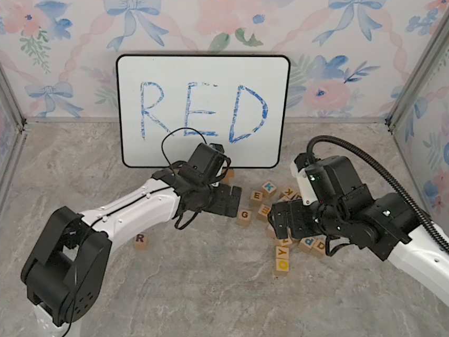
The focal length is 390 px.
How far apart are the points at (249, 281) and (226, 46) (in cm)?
61.7
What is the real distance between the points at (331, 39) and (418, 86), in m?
0.308
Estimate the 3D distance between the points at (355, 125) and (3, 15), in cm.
105.2
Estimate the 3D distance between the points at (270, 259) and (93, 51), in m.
0.717
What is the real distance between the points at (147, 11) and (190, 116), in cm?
28.9
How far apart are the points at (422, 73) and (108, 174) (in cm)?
92.4
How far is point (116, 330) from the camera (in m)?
0.844
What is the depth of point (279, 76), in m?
0.949
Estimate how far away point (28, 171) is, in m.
1.122
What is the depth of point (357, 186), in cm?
58.0
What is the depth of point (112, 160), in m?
1.139
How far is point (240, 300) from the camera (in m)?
0.884
